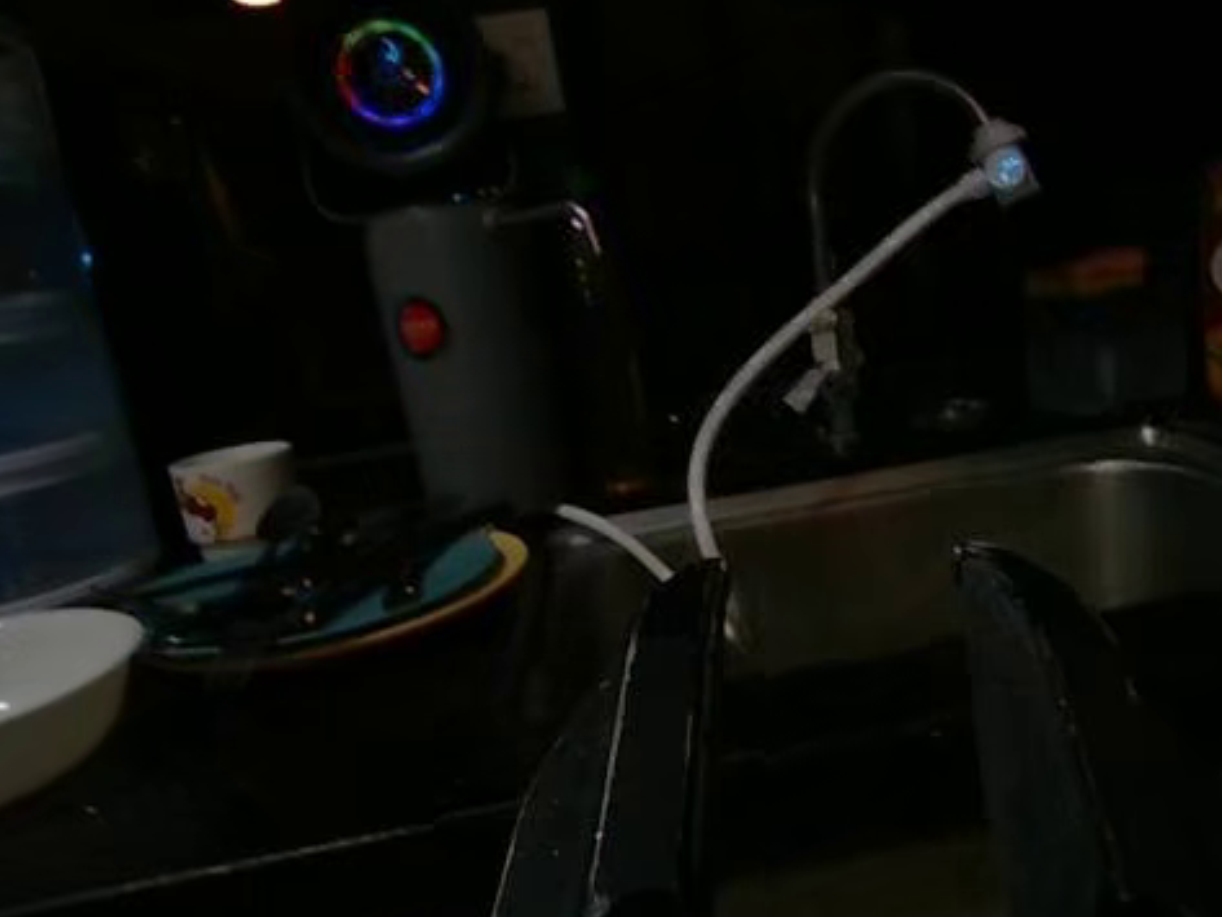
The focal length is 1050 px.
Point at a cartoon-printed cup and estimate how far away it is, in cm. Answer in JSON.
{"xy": [228, 486], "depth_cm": 77.5}
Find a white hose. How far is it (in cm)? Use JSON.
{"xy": [975, 187], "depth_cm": 79.4}
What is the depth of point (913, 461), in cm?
90.5
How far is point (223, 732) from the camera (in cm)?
49.0
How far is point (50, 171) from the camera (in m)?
0.751
